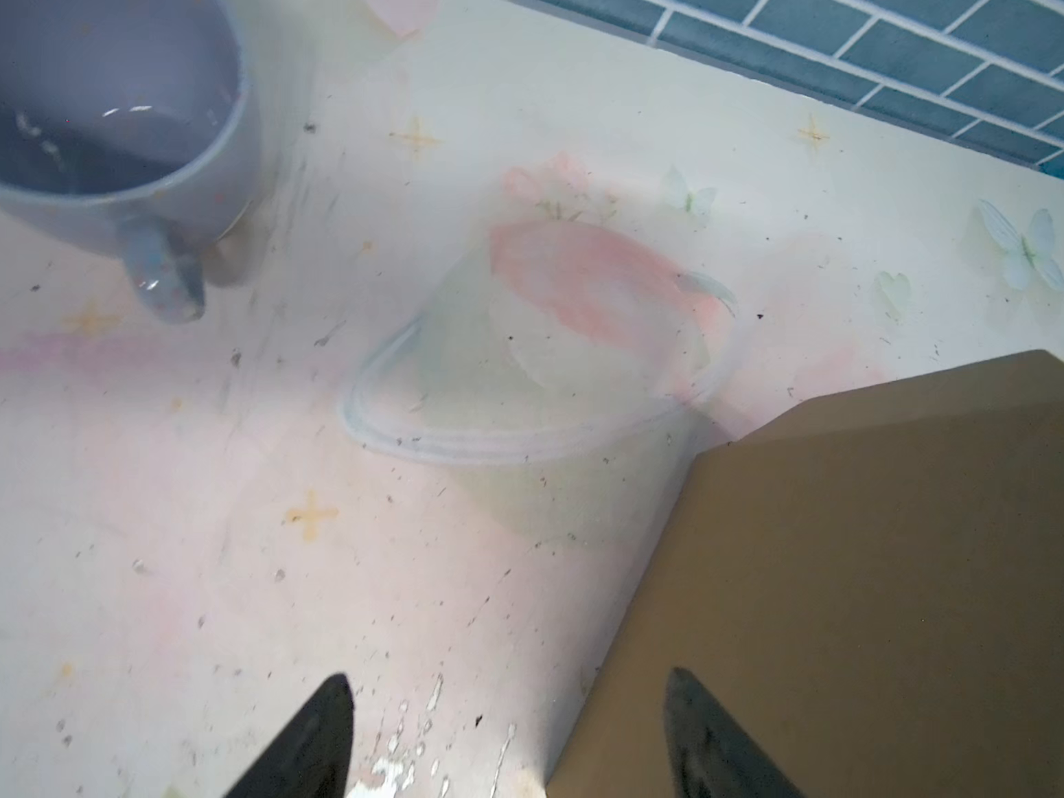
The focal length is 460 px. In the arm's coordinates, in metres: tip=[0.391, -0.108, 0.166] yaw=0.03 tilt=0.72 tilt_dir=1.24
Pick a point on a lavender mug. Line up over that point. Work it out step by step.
Lavender mug: at (56, 95)
Spot straight below the gripper: (411, 590)
Offset right in the picture ≈ -0.168 m
Offset up in the picture ≈ 0.211 m
Picture right, in the arm's axes = (cos(yaw), sin(yaw)) = (cos(0.03), sin(0.03)) = (1.000, 0.030)
Picture up, in the arm's axes = (-sin(yaw), cos(yaw)) = (-0.030, 1.000)
Move = offset right · picture right + offset up · picture up = -0.168 · (1.000, 0.030) + 0.211 · (-0.030, 1.000) = (-0.174, 0.206) m
New position = tip + move = (0.391, -0.108) + (-0.174, 0.206) = (0.217, 0.098) m
Length of the move = √((-0.174)² + 0.206²) = 0.270 m
Lined up before moving (within 0.02 m)? 0.270 ≥ 0.02, so no
